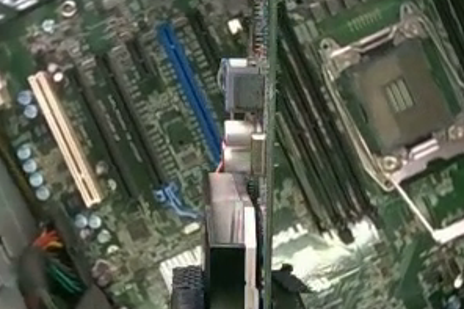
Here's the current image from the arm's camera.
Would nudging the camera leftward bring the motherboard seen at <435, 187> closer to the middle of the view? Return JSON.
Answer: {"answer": "no"}
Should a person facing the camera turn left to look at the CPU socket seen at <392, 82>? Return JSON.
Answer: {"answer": "yes"}
